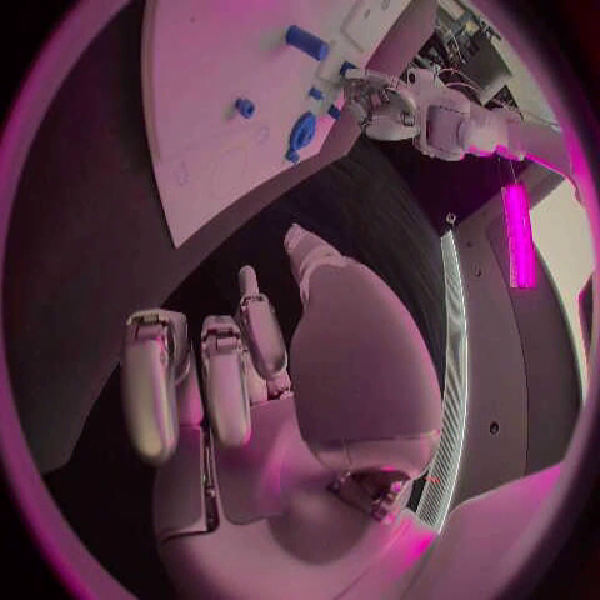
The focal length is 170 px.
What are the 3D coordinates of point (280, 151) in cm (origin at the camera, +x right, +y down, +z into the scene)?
(-2.6, -20.3, 24.6)

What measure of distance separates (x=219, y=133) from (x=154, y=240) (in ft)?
0.390

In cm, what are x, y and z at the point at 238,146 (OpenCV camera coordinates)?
(-6.9, -14.6, 16.2)

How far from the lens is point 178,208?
0.148 metres

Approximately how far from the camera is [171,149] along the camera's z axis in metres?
0.088

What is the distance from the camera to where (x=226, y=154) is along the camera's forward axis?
0.156 meters

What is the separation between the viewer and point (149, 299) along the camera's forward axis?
194 millimetres

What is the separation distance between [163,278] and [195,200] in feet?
0.356

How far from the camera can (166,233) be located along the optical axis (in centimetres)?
16.1

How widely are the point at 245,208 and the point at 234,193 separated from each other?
7.3 cm

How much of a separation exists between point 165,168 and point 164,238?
0.081 metres

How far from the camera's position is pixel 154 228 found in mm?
138

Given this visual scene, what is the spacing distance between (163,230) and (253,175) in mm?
152

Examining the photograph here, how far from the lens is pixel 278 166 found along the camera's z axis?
0.278 metres

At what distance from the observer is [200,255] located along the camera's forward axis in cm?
26.4

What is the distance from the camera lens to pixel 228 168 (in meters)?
0.176

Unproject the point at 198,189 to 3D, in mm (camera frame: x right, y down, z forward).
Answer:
(-111, -101, 157)
